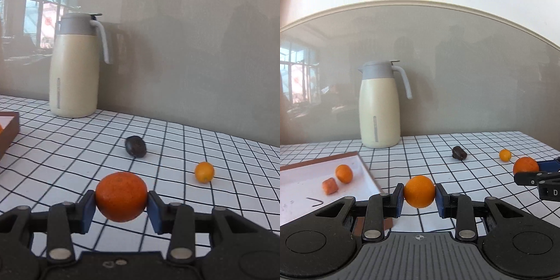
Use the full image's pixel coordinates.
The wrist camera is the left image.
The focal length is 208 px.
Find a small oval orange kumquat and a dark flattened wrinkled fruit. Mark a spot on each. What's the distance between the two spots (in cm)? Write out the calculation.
Small oval orange kumquat: at (203, 172), depth ≈ 31.4 cm
Dark flattened wrinkled fruit: at (135, 146), depth ≈ 36.9 cm
Difference in the image plane ≈ 11.6 cm
Depth difference = 36.9 - 31.4 = 5.5 cm
Distance = √(difference in the image plane² + depth difference²) = √(11.6² + 5.5²) = 12.8 cm
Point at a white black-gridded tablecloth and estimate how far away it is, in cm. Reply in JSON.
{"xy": [77, 158], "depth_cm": 35.9}
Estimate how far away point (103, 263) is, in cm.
5.4
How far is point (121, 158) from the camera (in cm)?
37.3
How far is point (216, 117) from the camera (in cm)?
54.9
